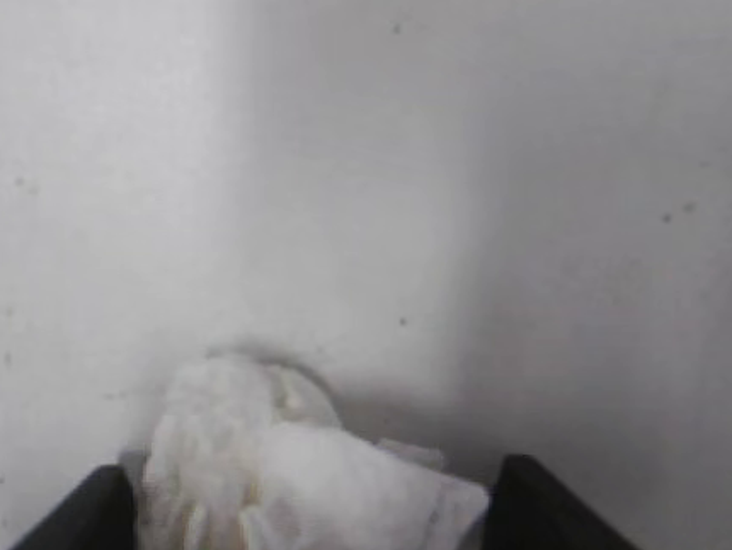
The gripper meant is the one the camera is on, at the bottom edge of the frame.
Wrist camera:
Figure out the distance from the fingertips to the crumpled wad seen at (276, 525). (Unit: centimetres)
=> 1.5 centimetres
